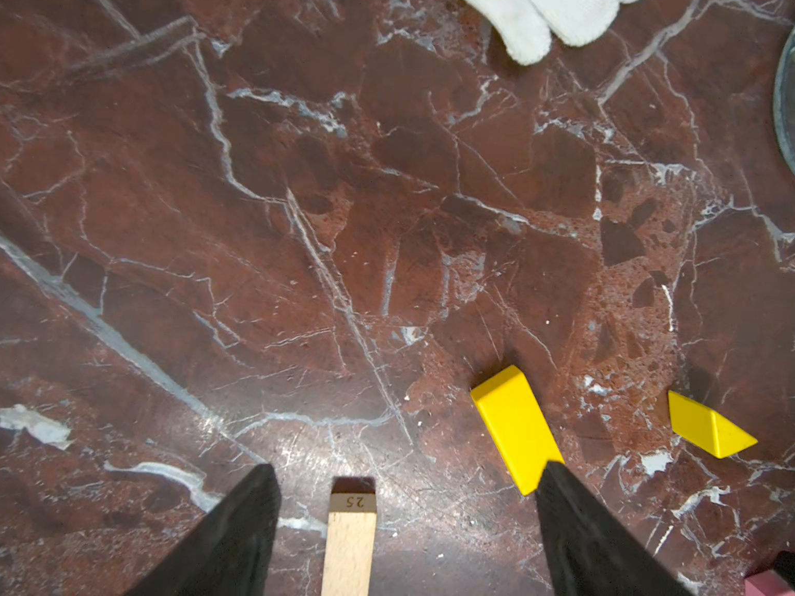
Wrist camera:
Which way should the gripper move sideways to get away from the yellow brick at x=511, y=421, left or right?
Left.

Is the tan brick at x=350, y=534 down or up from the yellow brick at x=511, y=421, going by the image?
Down.

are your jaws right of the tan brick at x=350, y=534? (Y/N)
Y.

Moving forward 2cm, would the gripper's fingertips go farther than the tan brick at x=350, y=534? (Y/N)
N.

